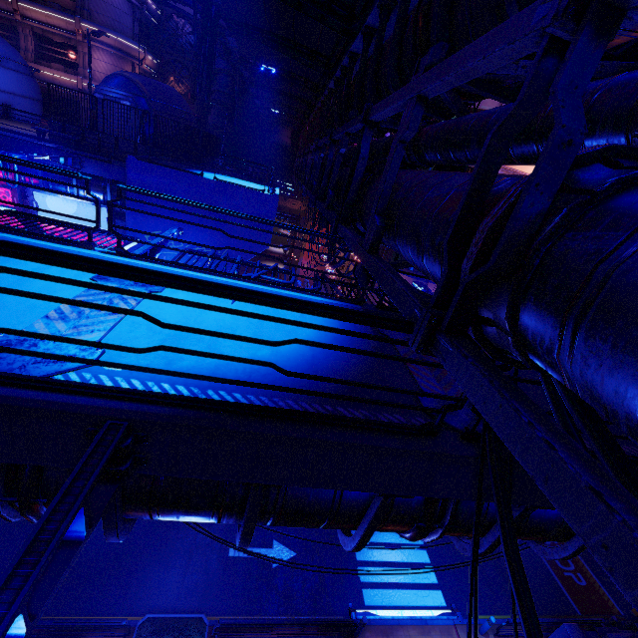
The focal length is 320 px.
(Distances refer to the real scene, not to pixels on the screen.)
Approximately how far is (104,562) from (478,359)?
16506mm

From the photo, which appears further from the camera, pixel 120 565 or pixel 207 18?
pixel 120 565

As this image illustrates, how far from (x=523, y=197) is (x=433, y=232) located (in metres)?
1.52

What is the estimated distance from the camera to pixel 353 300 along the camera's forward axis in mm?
6770

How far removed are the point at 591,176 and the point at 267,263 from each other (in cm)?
5183

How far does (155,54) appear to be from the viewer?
37906 millimetres

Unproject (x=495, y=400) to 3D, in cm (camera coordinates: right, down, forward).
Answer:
(99, 46, 179)

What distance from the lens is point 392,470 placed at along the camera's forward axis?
3344mm

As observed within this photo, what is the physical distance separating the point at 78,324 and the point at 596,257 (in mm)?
4982

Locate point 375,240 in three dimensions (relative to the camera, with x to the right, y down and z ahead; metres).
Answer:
(0.81, -1.12, 4.59)

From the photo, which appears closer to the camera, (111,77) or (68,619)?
(68,619)

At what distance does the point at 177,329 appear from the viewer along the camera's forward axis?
8.82ft

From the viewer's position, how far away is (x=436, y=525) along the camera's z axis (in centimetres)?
431

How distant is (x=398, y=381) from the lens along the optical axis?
4691 mm

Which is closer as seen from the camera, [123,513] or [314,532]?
[123,513]

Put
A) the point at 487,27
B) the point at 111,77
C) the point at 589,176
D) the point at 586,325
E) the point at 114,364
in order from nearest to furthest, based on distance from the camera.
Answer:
the point at 586,325 → the point at 589,176 → the point at 114,364 → the point at 487,27 → the point at 111,77

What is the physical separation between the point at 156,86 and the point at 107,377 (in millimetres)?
27543

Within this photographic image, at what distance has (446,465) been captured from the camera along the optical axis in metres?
3.39

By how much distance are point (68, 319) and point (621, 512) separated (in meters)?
5.12

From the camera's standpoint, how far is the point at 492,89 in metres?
4.31

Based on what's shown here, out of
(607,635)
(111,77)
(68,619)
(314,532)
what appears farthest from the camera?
(111,77)

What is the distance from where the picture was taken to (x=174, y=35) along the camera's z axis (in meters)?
36.8

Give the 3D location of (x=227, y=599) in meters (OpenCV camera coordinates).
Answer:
(-3.49, 10.73, 12.20)
